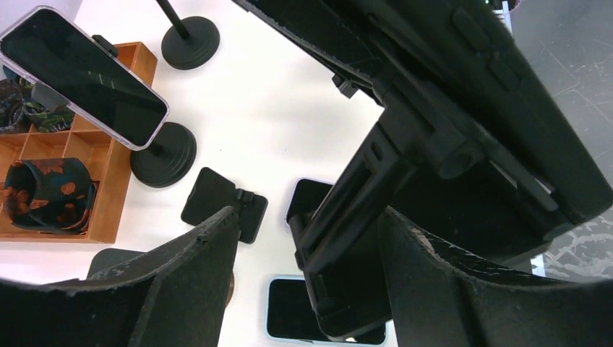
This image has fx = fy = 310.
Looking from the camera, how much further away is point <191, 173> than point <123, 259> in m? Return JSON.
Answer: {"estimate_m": 0.169}
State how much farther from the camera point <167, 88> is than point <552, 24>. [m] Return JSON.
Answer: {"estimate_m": 0.100}
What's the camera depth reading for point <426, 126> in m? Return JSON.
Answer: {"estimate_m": 0.098}
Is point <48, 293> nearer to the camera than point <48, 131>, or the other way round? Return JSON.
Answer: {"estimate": "point <48, 293>"}
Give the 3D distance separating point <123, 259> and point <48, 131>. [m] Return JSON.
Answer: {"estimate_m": 0.346}
